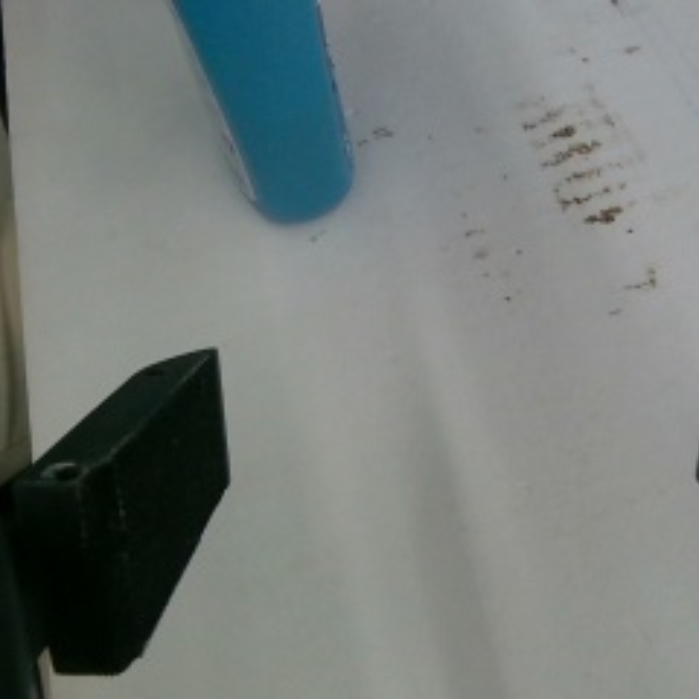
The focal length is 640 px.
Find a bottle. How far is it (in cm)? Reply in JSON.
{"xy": [254, 36], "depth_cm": 18.4}
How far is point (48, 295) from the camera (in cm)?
25.6
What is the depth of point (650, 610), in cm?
20.4
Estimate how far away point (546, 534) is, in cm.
21.4
